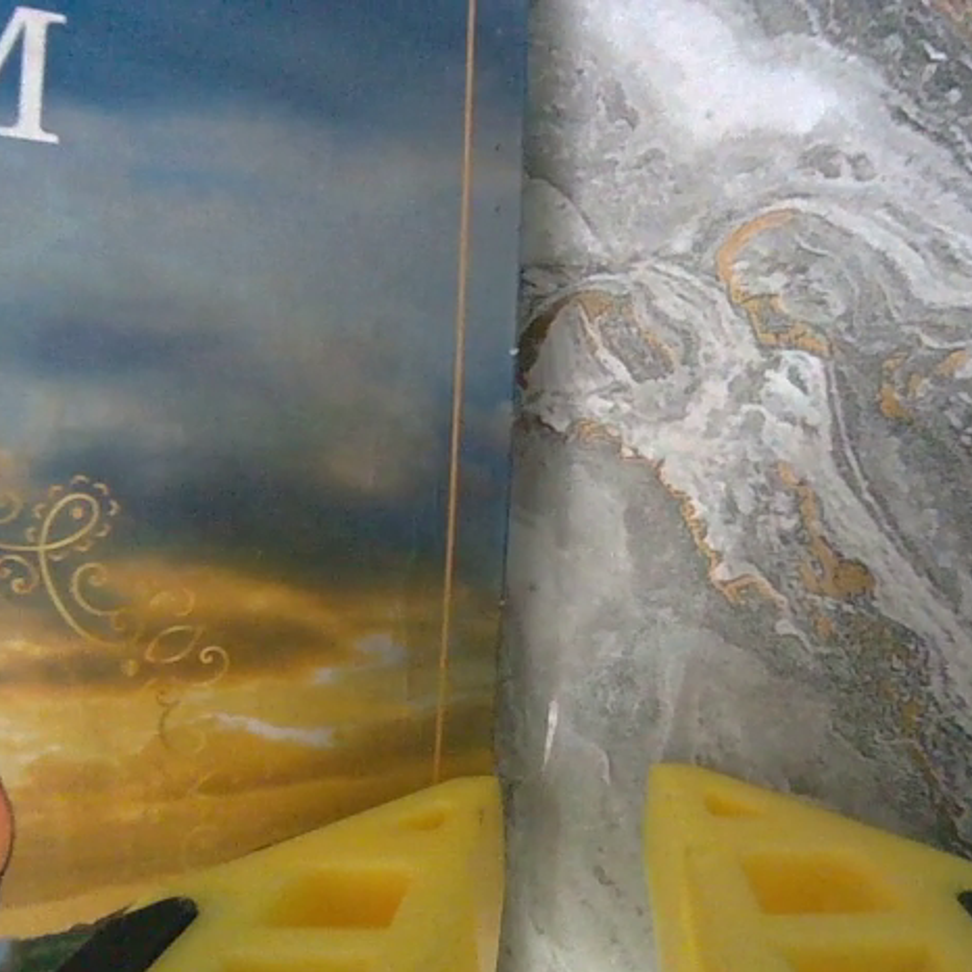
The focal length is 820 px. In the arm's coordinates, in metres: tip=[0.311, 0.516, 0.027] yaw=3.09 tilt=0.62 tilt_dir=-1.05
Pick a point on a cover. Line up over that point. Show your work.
Cover: at (188, 459)
Going straight down, the gripper lands at: (590, 798)
Error right in the image ≈ -0.038 m
Error up in the image ≈ 0.040 m
Image right, in the arm's axes = (cos(yaw), sin(yaw)) = (cos(3.09), sin(3.09)) = (-0.999, 0.052)
Image up, in the arm's axes = (-sin(yaw), cos(yaw)) = (-0.052, -0.999)
Move = error right · image right + error up · image up = -0.038 · (-0.999, 0.052) + 0.040 · (-0.052, -0.999) = (0.036, -0.042) m
Target = tip + move = (0.311, 0.516) + (0.036, -0.042) = (0.347, 0.474) m
Distance to move = √(0.036² + (-0.042)²) = 0.055 m
Lined up before the move (within 0.02 m)? 0.055 ≥ 0.02, so no
